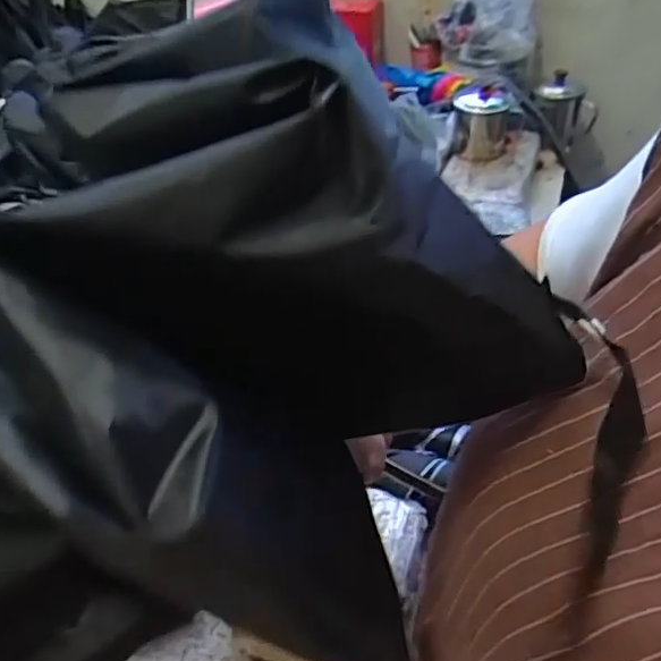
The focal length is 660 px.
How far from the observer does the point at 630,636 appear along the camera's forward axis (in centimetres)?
18.9

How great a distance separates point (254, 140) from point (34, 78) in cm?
72.3

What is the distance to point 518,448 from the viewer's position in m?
0.27

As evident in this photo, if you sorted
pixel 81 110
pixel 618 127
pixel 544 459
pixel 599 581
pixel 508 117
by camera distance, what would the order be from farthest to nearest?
pixel 618 127, pixel 508 117, pixel 544 459, pixel 81 110, pixel 599 581

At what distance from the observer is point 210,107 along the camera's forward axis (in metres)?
0.21

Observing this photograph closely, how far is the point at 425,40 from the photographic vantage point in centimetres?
121.4

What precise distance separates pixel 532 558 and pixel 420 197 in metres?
0.14

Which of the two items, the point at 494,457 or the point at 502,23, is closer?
the point at 494,457

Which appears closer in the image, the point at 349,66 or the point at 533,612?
the point at 533,612

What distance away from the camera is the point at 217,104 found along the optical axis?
20.4cm

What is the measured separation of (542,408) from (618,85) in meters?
1.19

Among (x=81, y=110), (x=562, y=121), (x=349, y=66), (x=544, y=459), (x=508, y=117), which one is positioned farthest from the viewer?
(x=562, y=121)

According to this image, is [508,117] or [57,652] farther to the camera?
[508,117]

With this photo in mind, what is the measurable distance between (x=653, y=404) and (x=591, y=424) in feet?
0.08

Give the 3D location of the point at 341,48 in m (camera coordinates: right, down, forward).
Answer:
(0.005, -0.122, 0.286)

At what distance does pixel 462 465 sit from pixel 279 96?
0.19 meters

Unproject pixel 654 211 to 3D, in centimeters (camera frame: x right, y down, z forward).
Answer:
(13.2, -4.9, 26.6)

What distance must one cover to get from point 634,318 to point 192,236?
0.553ft

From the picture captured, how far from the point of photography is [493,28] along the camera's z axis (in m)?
1.10

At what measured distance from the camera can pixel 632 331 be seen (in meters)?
0.25

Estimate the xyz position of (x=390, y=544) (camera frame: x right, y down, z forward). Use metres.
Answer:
(0.046, 0.165, 0.508)

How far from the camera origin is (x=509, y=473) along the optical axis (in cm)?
26.7

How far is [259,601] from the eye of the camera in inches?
10.17
